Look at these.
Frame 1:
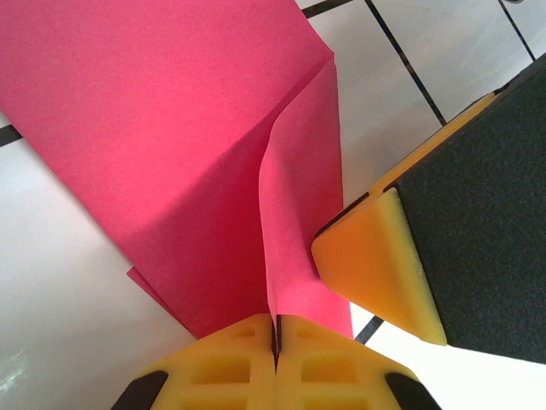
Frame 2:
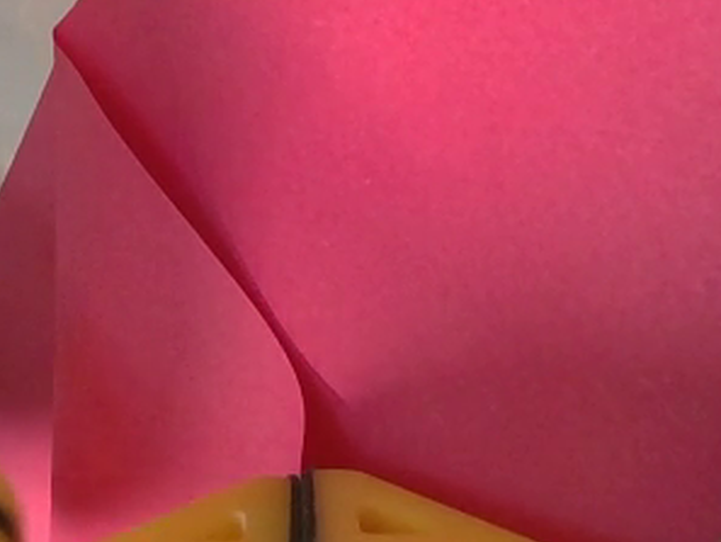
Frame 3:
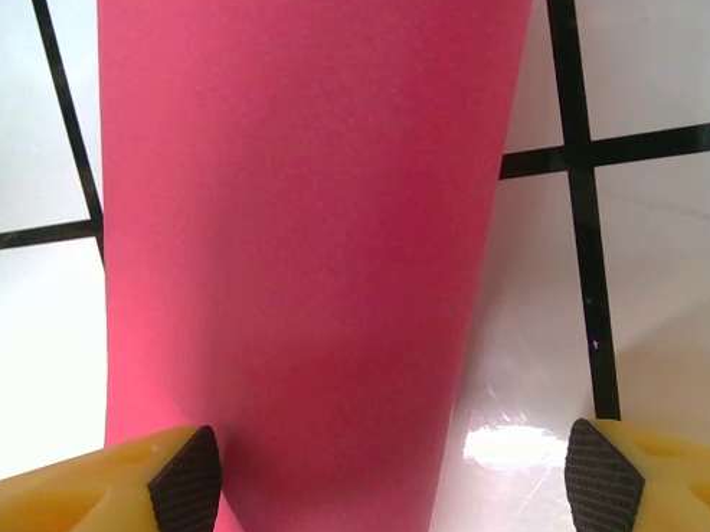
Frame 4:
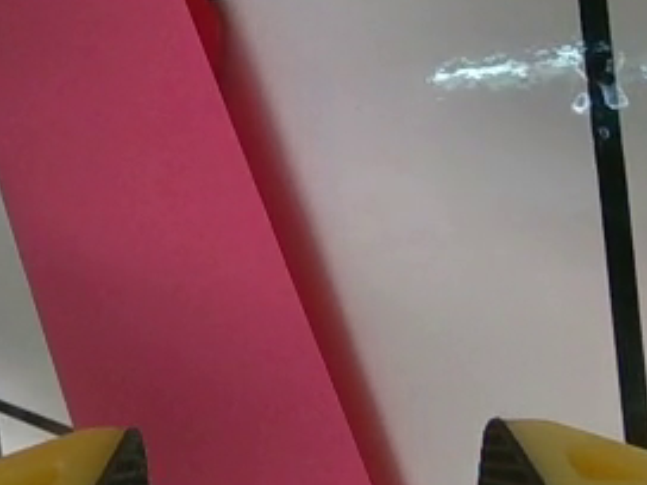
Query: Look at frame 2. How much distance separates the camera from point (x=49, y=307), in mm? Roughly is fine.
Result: 128
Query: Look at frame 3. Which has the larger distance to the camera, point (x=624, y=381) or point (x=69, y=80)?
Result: point (x=69, y=80)
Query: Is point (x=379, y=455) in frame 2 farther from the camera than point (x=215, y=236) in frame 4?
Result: No
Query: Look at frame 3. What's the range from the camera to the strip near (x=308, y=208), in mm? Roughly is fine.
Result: 92
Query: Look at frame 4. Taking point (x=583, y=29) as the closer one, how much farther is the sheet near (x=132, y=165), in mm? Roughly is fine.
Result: 75
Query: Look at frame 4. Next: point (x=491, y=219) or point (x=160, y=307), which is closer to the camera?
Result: point (x=491, y=219)
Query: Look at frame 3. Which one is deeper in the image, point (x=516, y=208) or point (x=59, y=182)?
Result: point (x=59, y=182)
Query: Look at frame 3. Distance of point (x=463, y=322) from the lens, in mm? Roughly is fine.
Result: 95
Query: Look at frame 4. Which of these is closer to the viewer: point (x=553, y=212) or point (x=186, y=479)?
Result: point (x=553, y=212)
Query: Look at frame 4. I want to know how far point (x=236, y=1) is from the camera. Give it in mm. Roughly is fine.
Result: 163
